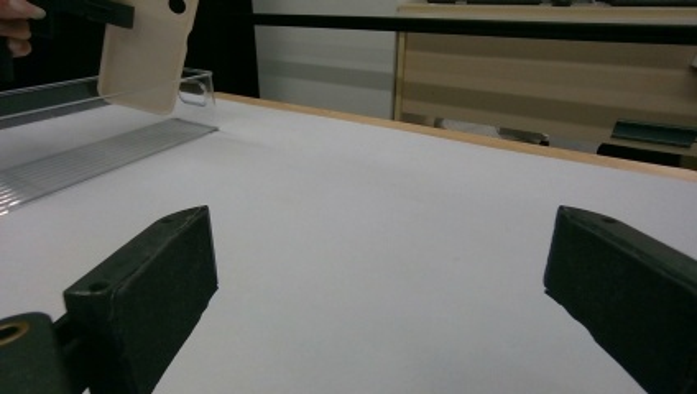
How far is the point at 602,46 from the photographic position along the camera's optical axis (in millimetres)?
1127

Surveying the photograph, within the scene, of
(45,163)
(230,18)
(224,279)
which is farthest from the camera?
(230,18)

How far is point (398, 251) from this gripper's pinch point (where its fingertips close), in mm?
142

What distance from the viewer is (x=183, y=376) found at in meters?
0.17

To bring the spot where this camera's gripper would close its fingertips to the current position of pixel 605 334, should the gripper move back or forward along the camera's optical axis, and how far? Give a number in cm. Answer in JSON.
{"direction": "back", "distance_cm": 3.4}

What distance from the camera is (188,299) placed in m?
0.08

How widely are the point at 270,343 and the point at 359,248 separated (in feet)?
0.30

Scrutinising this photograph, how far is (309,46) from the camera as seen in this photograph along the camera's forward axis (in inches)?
64.28

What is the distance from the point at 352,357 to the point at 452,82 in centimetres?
141.5

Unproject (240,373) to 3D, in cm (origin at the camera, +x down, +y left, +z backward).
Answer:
(8.4, 5.1, -16.9)

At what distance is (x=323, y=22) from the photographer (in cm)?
122.9

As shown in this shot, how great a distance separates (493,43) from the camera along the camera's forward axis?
1.28 m

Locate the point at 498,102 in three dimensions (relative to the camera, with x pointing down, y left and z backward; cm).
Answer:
(-36.3, -58.3, -137.4)

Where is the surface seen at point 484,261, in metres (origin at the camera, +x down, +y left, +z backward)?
(0.044, -0.091, -0.238)

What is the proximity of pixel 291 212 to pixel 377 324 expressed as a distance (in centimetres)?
13.1

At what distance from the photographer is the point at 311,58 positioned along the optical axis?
1.66 m

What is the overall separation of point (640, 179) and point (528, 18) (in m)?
1.04

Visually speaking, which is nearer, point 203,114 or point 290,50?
point 203,114

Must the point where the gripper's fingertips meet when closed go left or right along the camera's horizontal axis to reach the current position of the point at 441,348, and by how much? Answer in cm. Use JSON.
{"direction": "right", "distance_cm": 3.8}

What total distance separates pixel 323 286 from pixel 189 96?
331 mm

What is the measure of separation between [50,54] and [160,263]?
1.29 m

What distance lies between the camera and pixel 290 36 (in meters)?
1.66

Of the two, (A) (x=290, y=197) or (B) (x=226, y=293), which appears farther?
(A) (x=290, y=197)

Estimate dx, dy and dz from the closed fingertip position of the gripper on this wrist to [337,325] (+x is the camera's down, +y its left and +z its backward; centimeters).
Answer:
(6.3, 1.4, -8.1)

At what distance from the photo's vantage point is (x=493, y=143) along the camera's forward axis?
1.583ft

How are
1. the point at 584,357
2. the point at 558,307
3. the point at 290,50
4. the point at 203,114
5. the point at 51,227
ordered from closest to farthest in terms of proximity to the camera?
1. the point at 584,357
2. the point at 558,307
3. the point at 51,227
4. the point at 203,114
5. the point at 290,50

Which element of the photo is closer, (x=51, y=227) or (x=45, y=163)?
(x=51, y=227)
